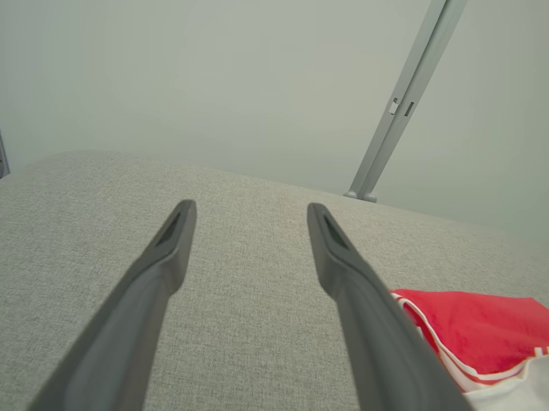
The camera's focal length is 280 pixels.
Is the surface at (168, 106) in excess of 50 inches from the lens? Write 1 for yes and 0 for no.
0
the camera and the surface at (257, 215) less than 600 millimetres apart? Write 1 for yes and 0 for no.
1
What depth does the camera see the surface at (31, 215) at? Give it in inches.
9.8 inches
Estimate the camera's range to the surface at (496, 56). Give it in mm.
621 millimetres
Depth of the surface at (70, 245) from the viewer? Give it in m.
0.231 metres
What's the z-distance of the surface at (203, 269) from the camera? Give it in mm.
247 millimetres
